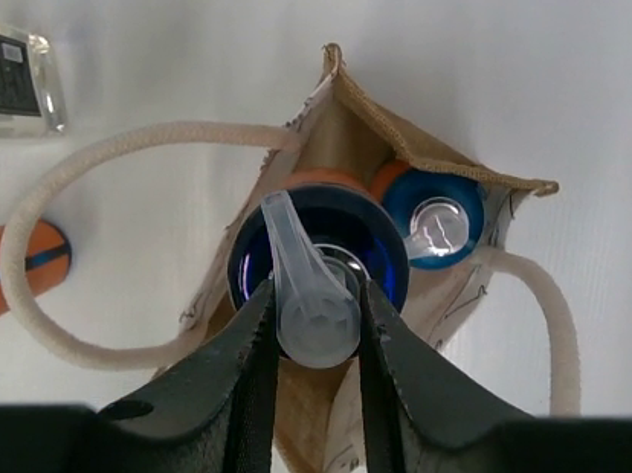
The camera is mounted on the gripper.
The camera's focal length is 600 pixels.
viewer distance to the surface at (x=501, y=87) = 43.3 cm.
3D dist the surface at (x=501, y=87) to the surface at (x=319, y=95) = 19.9 cm.
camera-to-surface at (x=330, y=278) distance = 14.3 cm.
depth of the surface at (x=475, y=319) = 46.1 cm.
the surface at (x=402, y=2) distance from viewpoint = 42.5 cm.
